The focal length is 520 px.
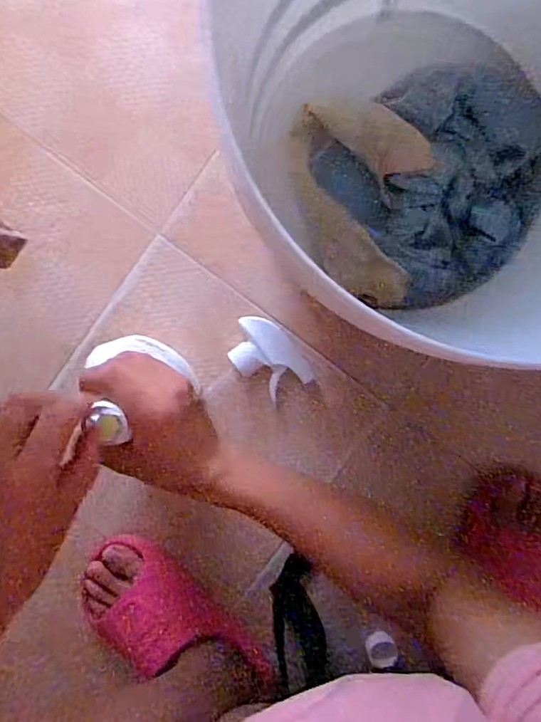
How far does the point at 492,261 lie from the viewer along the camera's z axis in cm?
47.3

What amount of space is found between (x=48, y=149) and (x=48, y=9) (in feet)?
0.43

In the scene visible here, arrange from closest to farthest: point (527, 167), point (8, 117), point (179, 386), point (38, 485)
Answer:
point (38, 485) → point (179, 386) → point (527, 167) → point (8, 117)

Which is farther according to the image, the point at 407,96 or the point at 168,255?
the point at 168,255

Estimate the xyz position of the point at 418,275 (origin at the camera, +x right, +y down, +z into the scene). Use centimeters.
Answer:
(13.6, -7.8, 48.1)

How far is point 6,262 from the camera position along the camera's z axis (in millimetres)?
235

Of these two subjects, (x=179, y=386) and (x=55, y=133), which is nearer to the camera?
(x=179, y=386)

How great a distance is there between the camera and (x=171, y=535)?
1.836ft

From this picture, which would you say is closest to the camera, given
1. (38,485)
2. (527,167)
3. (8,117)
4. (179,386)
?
(38,485)

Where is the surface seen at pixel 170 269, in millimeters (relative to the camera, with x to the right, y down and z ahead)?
(-102, -93, 535)

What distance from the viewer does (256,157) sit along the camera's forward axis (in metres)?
0.49

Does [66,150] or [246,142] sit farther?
[66,150]

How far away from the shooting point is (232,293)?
0.54 metres

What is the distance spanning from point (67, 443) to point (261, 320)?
0.27 meters

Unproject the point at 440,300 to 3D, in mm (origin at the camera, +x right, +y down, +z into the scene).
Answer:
(155, -55, 477)

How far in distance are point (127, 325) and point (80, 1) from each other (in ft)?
1.04

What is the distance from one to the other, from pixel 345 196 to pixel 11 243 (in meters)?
0.33

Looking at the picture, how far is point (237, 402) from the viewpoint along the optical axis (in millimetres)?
555

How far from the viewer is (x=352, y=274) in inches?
19.74

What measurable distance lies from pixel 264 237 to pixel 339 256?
0.08 meters

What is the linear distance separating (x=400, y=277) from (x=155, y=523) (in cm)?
36.0

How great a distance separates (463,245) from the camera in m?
0.48

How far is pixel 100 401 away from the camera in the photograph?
319 millimetres
